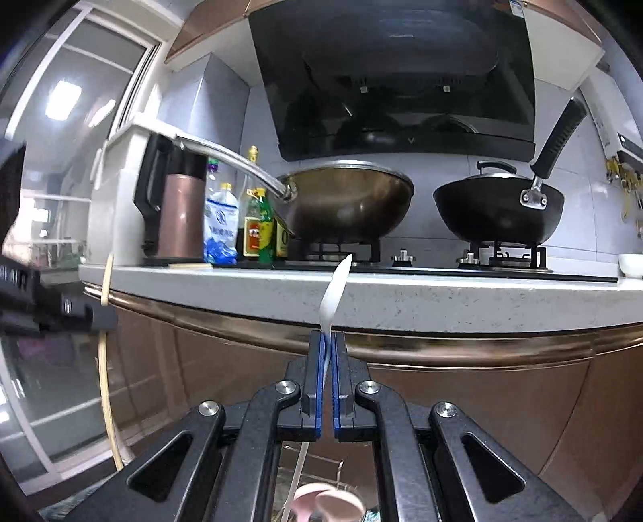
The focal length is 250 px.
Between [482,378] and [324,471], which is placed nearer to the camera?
[482,378]

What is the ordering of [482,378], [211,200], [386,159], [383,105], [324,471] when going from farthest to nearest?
[386,159], [383,105], [211,200], [324,471], [482,378]

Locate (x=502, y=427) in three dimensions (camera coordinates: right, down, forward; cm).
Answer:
(19.6, 17.1, 18.4)

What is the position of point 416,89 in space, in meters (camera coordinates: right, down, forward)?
(0.259, -0.538, 0.539)

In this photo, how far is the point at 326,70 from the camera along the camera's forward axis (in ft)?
1.58

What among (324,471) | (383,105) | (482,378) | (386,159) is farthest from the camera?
(386,159)

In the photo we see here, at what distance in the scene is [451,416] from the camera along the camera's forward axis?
0.06 metres

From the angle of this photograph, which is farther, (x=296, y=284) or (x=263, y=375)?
(x=263, y=375)

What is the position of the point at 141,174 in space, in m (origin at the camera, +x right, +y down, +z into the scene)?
(-0.333, -0.178, 0.325)

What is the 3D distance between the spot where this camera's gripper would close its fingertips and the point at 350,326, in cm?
10.0

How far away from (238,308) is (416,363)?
0.19 m

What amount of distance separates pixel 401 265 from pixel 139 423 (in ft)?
2.35

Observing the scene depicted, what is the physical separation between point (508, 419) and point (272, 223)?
743 mm

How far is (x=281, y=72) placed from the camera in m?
0.56

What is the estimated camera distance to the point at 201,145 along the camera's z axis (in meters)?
0.29

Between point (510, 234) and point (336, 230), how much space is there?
13.71 inches

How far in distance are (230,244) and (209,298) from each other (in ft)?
1.13

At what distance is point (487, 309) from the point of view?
182mm

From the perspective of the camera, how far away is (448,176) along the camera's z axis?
0.69 metres

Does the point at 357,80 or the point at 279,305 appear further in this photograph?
the point at 357,80

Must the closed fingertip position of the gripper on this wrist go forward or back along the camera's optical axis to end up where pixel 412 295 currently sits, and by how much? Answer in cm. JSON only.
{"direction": "forward", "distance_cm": 7.4}

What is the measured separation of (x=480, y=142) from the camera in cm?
59.0

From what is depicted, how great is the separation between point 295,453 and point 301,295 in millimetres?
195

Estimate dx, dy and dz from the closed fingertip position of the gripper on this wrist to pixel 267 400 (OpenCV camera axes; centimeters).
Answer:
(-2.1, 0.5, -5.7)

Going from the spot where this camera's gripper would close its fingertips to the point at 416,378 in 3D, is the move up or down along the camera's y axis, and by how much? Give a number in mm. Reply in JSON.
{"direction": "down", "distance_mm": 63}

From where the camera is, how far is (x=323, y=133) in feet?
2.35

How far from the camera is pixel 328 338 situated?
0.12 m
